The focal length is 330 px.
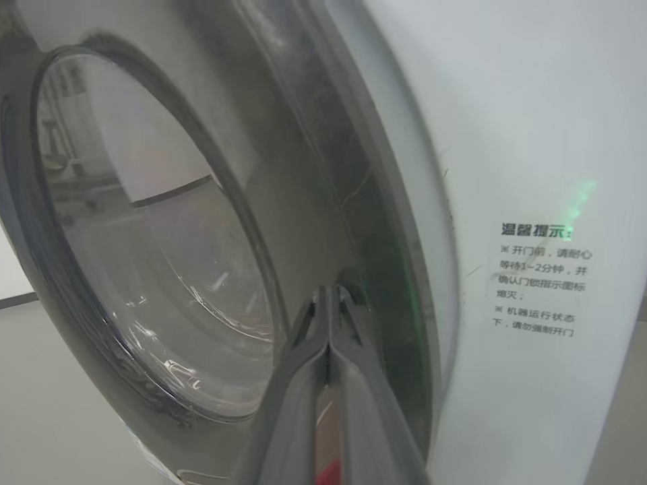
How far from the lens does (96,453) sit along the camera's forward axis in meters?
0.594

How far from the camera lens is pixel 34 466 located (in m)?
0.575

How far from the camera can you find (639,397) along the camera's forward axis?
0.540m

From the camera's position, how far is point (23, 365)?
2.772 ft

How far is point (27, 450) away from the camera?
0.612m

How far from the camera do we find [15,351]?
909 millimetres

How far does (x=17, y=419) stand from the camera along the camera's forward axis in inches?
26.97

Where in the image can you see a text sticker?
(536,279)
